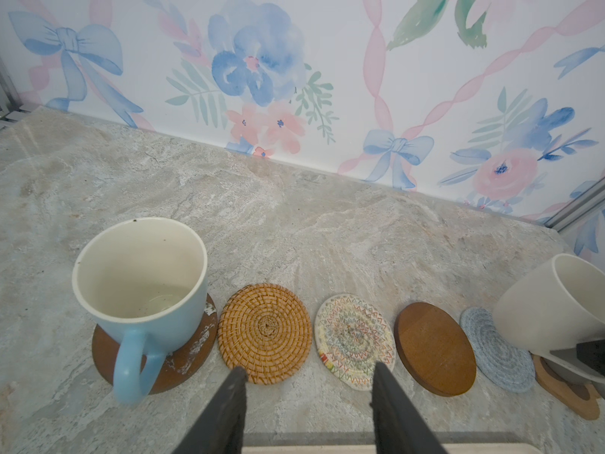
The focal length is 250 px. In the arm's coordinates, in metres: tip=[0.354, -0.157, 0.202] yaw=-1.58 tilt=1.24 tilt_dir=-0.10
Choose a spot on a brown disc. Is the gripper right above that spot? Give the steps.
Brown disc: at (433, 344)
Where the gripper would land: (247, 446)
Offset right in the image ~ 0.220 m
Offset up in the image ~ 0.099 m
Image right, in the arm's axes = (cos(yaw), sin(yaw)) = (cos(-1.58), sin(-1.58)) = (-0.009, -1.000)
Image up, in the arm's axes = (-sin(yaw), cos(yaw)) = (1.000, -0.009)
Move = offset right * image right + offset up * image up = 0.220 * (-0.009, -1.000) + 0.099 * (1.000, -0.009) = (0.097, -0.221) m
New position = tip + move = (0.354, -0.157) + (0.097, -0.221) = (0.451, -0.378) m
Length of the move = sqrt(0.097**2 + (-0.221)**2) = 0.241 m
Lined up (within 0.02 m)? 0.241 >= 0.02, so no
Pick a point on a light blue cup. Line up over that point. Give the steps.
Light blue cup: at (140, 268)
Where the gripper would land: (247, 446)
Offset right in the image ~ -0.118 m
Offset up in the image ~ 0.109 m
Image right, in the arm's axes = (cos(yaw), sin(yaw)) = (cos(-1.58), sin(-1.58)) = (-0.009, -1.000)
Image up, in the arm's axes = (-sin(yaw), cos(yaw)) = (1.000, -0.009)
Move = offset right * image right + offset up * image up = -0.118 * (-0.009, -1.000) + 0.109 * (1.000, -0.009) = (0.110, 0.117) m
New position = tip + move = (0.354, -0.157) + (0.110, 0.117) = (0.464, -0.040) m
Length of the move = sqrt(0.110**2 + 0.117**2) = 0.161 m
Lined up to begin with (within 0.02 m)? 0.161 >= 0.02, so no
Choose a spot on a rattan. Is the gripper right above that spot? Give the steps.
Rattan: at (264, 331)
Where the gripper would land: (247, 446)
Offset right in the image ~ 0.004 m
Offset up in the image ~ 0.094 m
Image right, in the arm's axes = (cos(yaw), sin(yaw)) = (cos(-1.58), sin(-1.58)) = (-0.009, -1.000)
Image up, in the arm's axes = (-sin(yaw), cos(yaw)) = (1.000, -0.009)
Move = offset right * image right + offset up * image up = 0.004 * (-0.009, -1.000) + 0.094 * (1.000, -0.009) = (0.094, -0.005) m
New position = tip + move = (0.354, -0.157) + (0.094, -0.005) = (0.448, -0.162) m
Length of the move = sqrt(0.094**2 + (-0.005)**2) = 0.094 m
Lined up (within 0.02 m)? 0.094 >= 0.02, so no
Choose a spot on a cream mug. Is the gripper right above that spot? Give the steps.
Cream mug: at (564, 306)
Where the gripper would land: (247, 446)
Offset right in the image ~ 0.282 m
Offset up in the image ~ 0.094 m
Image right, in the arm's axes = (cos(yaw), sin(yaw)) = (cos(-1.58), sin(-1.58)) = (-0.009, -1.000)
Image up, in the arm's axes = (-sin(yaw), cos(yaw)) = (1.000, -0.009)
Move = offset right * image right + offset up * image up = 0.282 * (-0.009, -1.000) + 0.094 * (1.000, -0.009) = (0.091, -0.283) m
New position = tip + move = (0.354, -0.157) + (0.091, -0.283) = (0.445, -0.440) m
Length of the move = sqrt(0.091**2 + (-0.283)**2) = 0.297 m
Lined up (within 0.02 m)? 0.297 >= 0.02, so no
